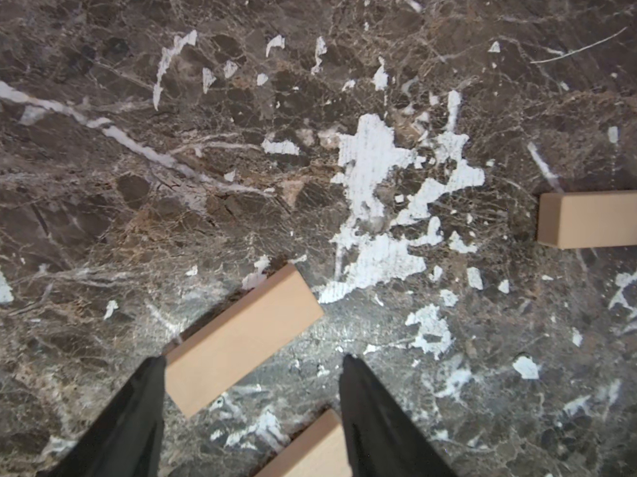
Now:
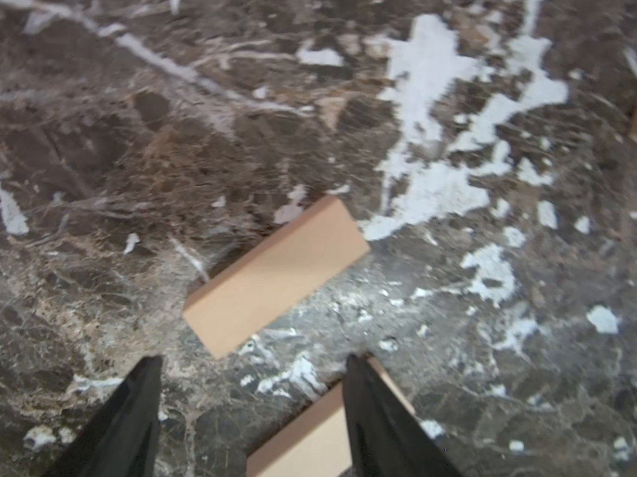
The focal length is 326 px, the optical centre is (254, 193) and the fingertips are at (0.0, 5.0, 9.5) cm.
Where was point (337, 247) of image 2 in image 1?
[299, 310]
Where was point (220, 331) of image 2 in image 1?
[194, 389]
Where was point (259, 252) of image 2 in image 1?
[231, 314]
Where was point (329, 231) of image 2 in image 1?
[291, 296]
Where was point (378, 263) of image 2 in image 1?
[334, 322]
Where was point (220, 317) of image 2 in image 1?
[194, 376]
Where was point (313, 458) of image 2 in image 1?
out of view
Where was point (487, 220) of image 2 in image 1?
[425, 284]
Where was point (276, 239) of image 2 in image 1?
[245, 303]
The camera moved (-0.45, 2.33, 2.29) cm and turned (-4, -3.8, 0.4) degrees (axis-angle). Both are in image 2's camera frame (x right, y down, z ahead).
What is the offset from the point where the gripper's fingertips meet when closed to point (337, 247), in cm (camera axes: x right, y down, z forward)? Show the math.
In image 1: (299, 310)
Lens distortion: small, but non-square pixels can throw off triangulation
Estimated depth ≈ 15.1 cm
Right of the camera = (x − centre x) × depth ÷ focal length = (337 − 254) × 15.1 ÷ 326 = 3.8 cm
Down from the camera = (y − centre y) × depth ÷ focal length = (247 − 193) × 15.1 ÷ 326 = 2.5 cm
From the fingertips = (right, down, depth) − fingertips = (3.8, 2.5, 15.1) − (0.0, 5.0, 9.5) = (3.8, -2.5, 5.6) cm
Between the fingers? no
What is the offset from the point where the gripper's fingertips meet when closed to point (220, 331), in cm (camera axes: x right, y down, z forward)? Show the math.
In image 1: (194, 389)
Lens distortion: small, but non-square pixels can throw off triangulation
Estimated depth ≈ 15.3 cm
Right of the camera ≈ -1.6 cm
Down from the camera ≈ 6.1 cm
From the fingertips = (right, down, depth) − fingertips = (-1.6, 6.1, 15.3) − (0.0, 5.0, 9.5) = (-1.6, 1.1, 5.8) cm
Between the fingers? no
